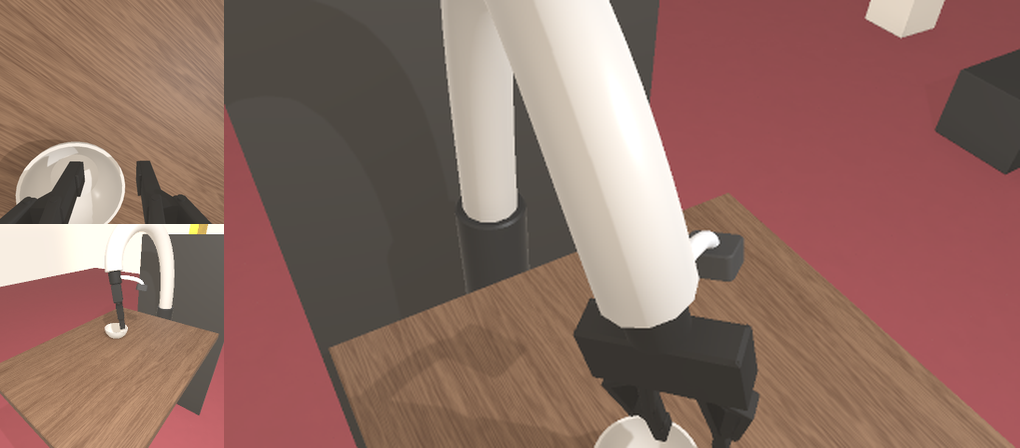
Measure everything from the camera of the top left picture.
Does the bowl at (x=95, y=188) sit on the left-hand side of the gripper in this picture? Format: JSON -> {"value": true}
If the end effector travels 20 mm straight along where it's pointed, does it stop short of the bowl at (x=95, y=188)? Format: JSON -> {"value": true}
